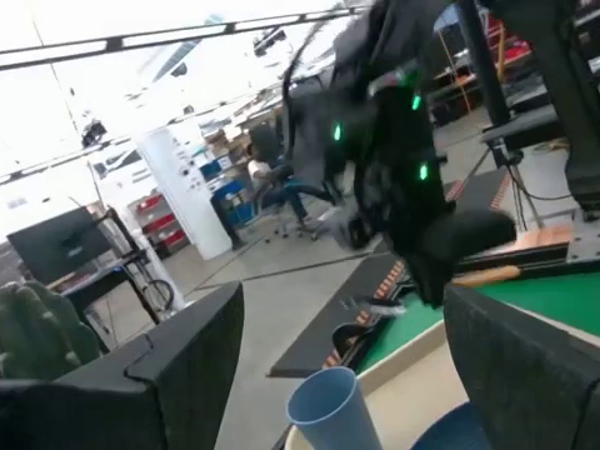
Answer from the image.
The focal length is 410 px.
- more distant of pixel column 525, row 121 / pixel column 531, row 363: pixel column 525, row 121
- more distant of pixel column 185, row 58 / pixel column 56, row 240: pixel column 185, row 58
- more distant of pixel column 518, row 104 / pixel column 168, row 68: pixel column 168, row 68
- pixel column 210, row 118 depth (feet): 18
- distance pixel column 56, row 240 to pixel column 531, row 363 (feet): 10
